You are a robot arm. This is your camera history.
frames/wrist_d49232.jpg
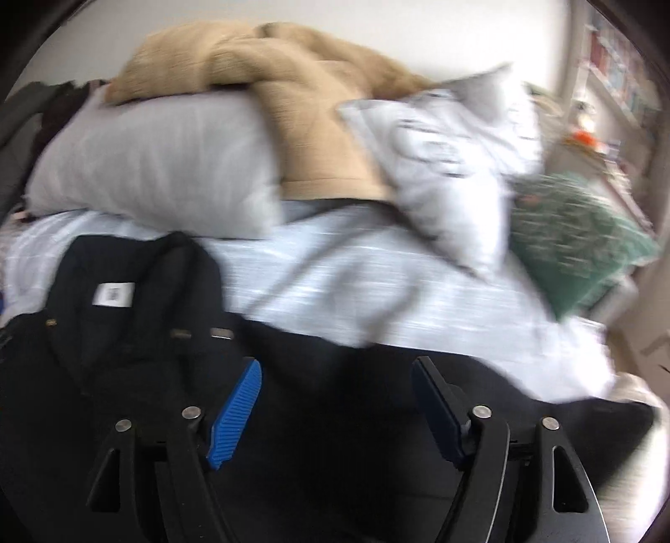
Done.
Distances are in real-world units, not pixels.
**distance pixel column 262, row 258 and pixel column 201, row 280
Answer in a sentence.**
They're about 106 millimeters apart.

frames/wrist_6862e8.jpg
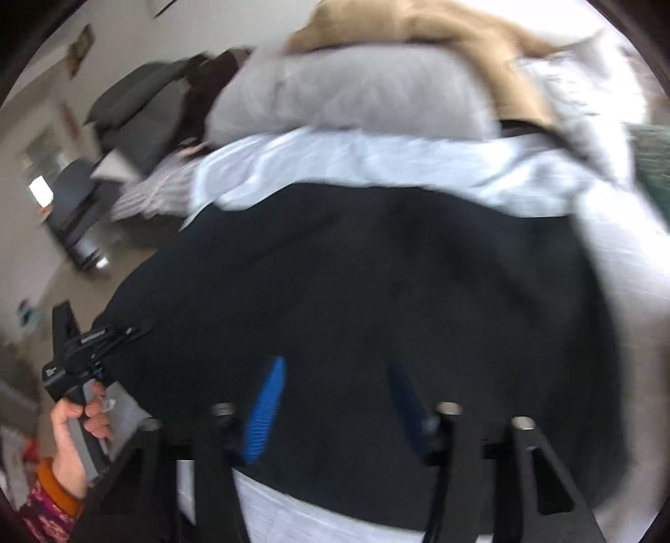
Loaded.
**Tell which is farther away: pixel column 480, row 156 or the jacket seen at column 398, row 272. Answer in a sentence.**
Pixel column 480, row 156 lies farther out.

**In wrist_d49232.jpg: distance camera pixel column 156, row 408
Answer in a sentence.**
The camera is 192 millimeters from pixel column 156, row 408.

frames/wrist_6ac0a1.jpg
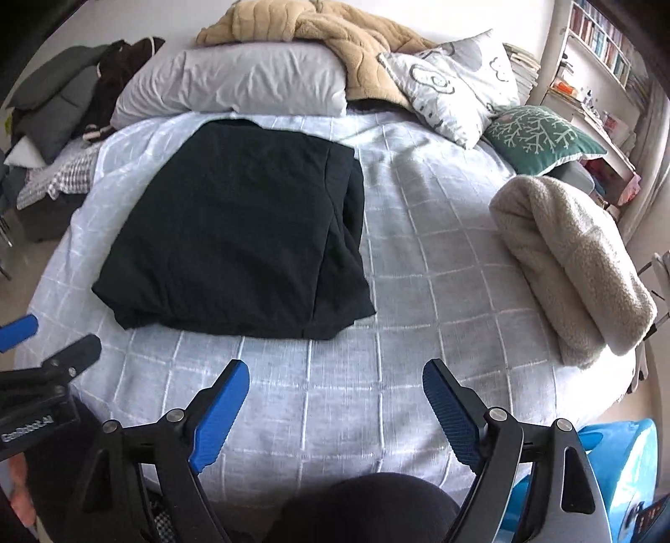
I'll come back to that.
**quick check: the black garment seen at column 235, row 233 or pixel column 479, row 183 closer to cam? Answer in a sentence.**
The black garment seen at column 235, row 233 is the nearer one.

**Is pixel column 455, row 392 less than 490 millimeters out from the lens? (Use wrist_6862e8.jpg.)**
yes

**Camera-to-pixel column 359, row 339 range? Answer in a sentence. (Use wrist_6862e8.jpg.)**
The camera is 245 millimeters from pixel column 359, row 339.

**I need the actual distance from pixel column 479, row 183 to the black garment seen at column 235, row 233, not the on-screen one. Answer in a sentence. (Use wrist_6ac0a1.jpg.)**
That's roughly 464 millimeters.

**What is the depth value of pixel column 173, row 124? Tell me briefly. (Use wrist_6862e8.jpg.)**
730 millimeters from the camera.

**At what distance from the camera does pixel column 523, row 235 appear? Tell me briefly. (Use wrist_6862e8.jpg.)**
Around 267 millimeters.

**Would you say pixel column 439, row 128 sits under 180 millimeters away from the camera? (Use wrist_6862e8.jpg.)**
no

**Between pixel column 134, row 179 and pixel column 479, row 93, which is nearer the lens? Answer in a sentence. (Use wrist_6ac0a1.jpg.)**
It's pixel column 134, row 179.

